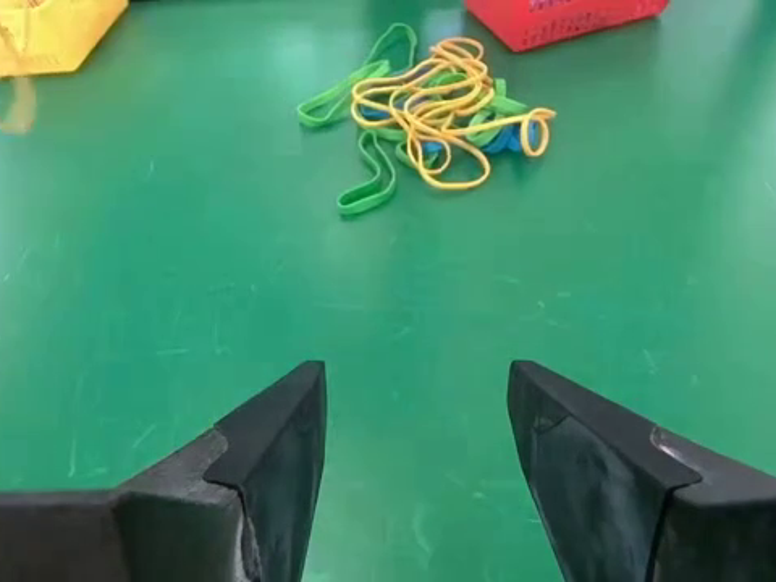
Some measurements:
Which way in the onboard image, up or down, gets the tool pointing at the red basket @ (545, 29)?
=> Up
What side-to-side motion aligns the claw with the red basket?
=> Right: 11.4 centimetres
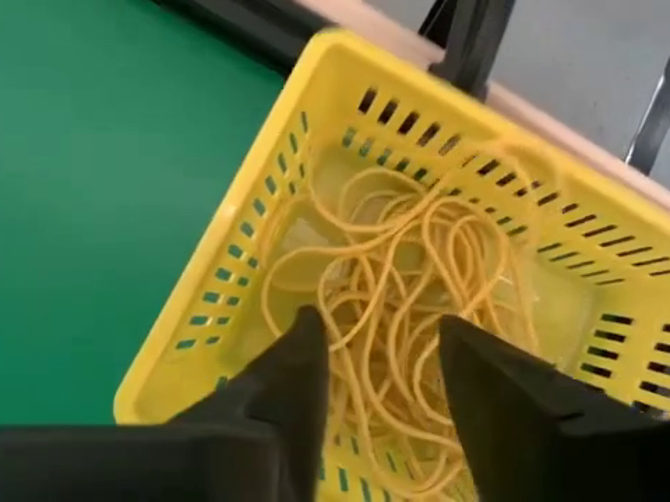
What side-to-side motion aligns the claw with the yellow basket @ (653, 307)?
=> Right: 9.7 centimetres
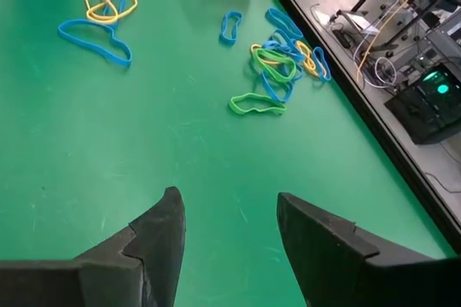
What side-to-side motion aligns the claw with the black frame rail @ (450, 227)?
=> Right: 29.7 centimetres
